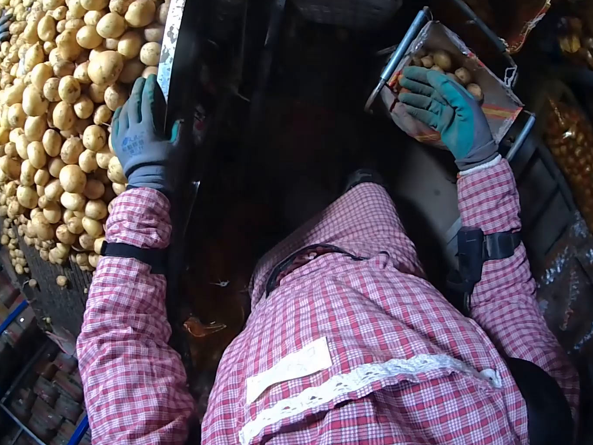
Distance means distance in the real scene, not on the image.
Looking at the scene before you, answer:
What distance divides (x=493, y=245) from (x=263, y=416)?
33.6 centimetres

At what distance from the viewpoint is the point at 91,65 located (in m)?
0.266

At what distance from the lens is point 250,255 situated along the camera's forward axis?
1093mm

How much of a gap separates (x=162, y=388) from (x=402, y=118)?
673 millimetres

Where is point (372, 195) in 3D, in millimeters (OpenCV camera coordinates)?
(191, -67, 651)

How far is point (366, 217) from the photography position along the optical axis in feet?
1.986

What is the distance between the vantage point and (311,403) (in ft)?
0.402

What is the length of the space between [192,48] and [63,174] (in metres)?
0.324

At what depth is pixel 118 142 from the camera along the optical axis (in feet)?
1.035

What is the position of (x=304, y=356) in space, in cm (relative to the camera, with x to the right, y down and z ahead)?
(0.7, 8.6, 15.8)

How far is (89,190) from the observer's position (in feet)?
1.308

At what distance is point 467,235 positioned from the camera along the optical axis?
29.4 cm

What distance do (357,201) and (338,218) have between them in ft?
0.218

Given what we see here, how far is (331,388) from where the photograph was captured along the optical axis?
0.125m

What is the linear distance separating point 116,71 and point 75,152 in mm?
183

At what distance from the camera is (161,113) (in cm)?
32.9

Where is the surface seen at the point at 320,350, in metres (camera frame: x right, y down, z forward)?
(0.017, 0.080, 0.156)
